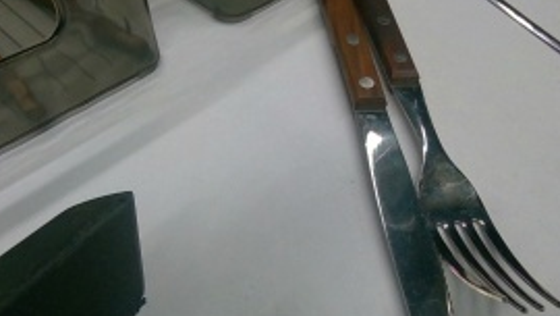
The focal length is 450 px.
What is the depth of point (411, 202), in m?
0.15
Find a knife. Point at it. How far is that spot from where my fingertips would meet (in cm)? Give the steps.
Where the fingertips would meet: at (355, 206), depth ≈ 11.4 cm
Knife: at (420, 275), depth ≈ 13.8 cm
Forward = object depth − fingertip depth = 13.8 − 11.4 = 2.4 cm
Right of the fingertips ≈ 2.2 cm
Down from the fingertips ≈ 2.3 cm
Distance = √(forward² + right² + down²) = √(2.4² + 2.2² + 2.3²) = 4.0 cm
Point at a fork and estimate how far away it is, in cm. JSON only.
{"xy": [473, 250], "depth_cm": 14.5}
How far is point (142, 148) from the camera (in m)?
0.17
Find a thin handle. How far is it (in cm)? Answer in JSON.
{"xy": [349, 36], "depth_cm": 19.8}
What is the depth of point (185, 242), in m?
0.14
